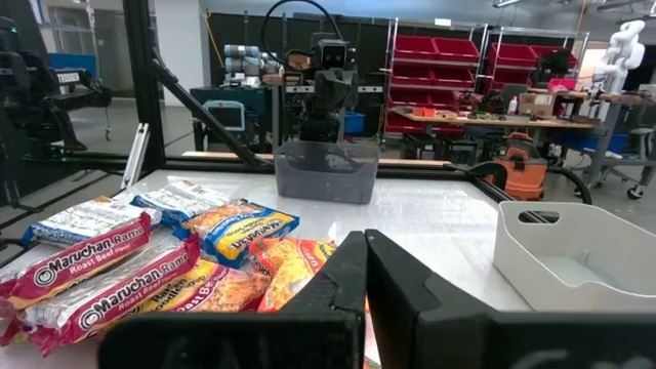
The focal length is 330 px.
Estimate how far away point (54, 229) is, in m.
0.40
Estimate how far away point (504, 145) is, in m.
2.83
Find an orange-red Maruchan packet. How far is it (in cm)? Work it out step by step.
Pixel: (48, 277)
Opposite edges: (69, 247), (83, 279)
Apparent size = √((83 - 69)² + (279 - 247)²) = 35 px
Actual size ≈ 3.0 cm
Distance = focal length × actual size / apparent size = 330 × 3.0 / 35 = 28.3 cm
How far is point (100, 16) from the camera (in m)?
4.07
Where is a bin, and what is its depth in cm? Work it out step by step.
Pixel: (320, 174)
Opposite edges: (274, 167), (376, 175)
Apparent size = √((376 - 274)² + (175 - 167)²) = 102 px
Actual size ≈ 18.4 cm
Distance = focal length × actual size / apparent size = 330 × 18.4 / 102 = 59.5 cm
